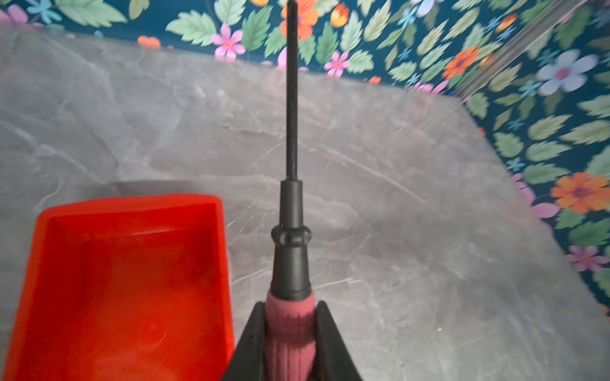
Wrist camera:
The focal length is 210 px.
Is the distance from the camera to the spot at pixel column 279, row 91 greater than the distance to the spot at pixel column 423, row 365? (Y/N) Y
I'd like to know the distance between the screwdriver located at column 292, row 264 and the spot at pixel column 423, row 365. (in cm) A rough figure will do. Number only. 31
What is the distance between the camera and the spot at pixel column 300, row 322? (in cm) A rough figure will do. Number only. 7
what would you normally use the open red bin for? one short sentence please it's used for holding or storing things.
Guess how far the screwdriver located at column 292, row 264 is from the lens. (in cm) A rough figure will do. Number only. 8
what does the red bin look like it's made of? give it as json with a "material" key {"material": "plastic"}
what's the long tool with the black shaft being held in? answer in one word gripper
